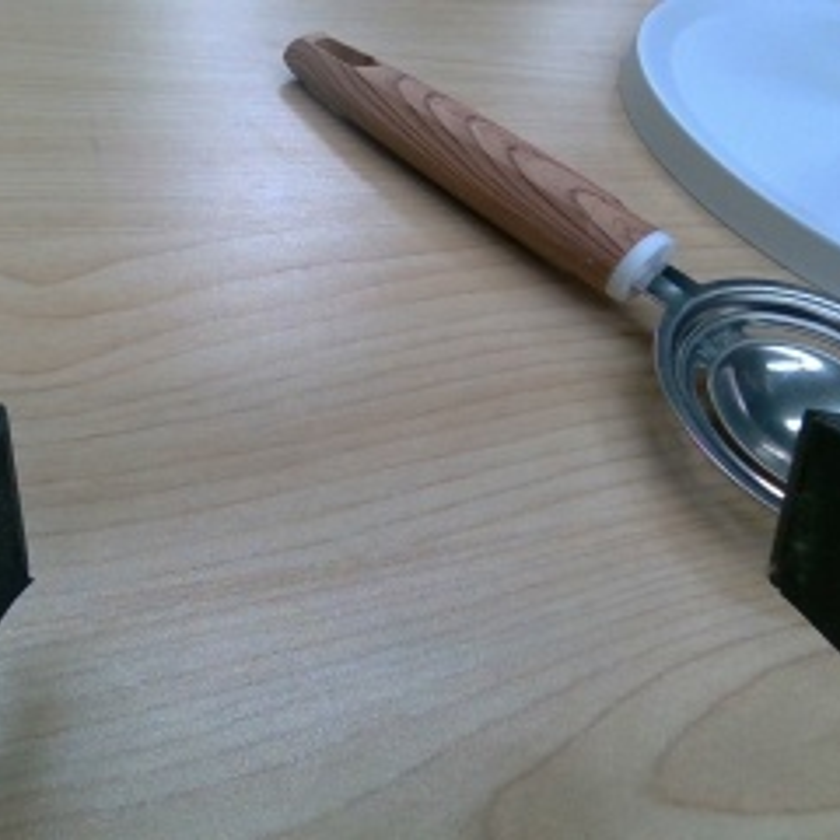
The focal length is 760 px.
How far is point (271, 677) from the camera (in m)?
0.113
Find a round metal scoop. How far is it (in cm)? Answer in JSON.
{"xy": [768, 351], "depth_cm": 16.1}
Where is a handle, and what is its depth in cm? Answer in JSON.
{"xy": [502, 176], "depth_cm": 18.1}
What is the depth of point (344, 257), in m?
0.176
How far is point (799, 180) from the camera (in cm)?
21.3
